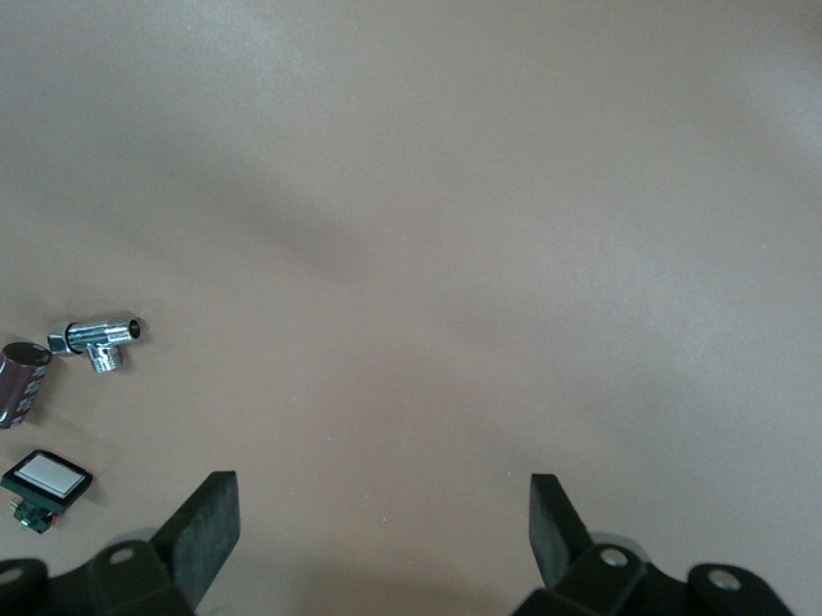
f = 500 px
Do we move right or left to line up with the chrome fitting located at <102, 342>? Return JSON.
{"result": "left"}
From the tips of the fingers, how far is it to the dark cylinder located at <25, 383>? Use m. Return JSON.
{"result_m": 0.342}
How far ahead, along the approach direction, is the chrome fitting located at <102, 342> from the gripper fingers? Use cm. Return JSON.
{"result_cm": 19.6}
